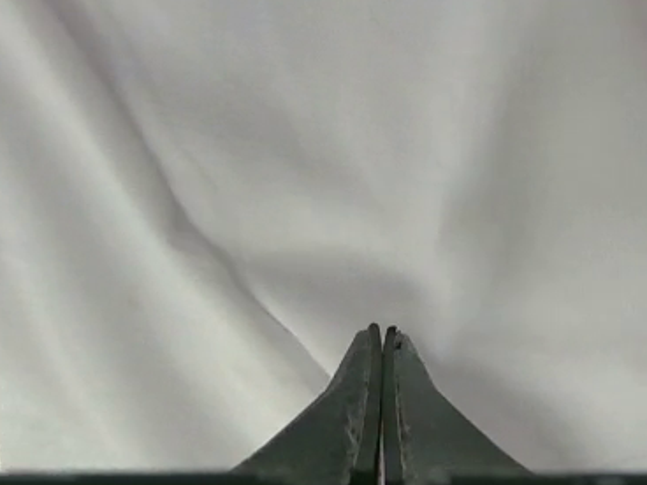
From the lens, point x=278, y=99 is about 0.17 m away.
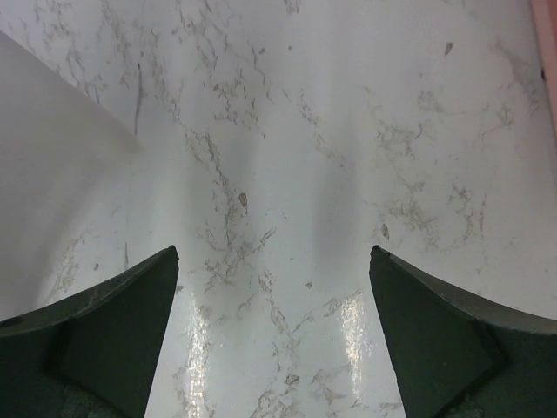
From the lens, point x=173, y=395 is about 0.30 m away.
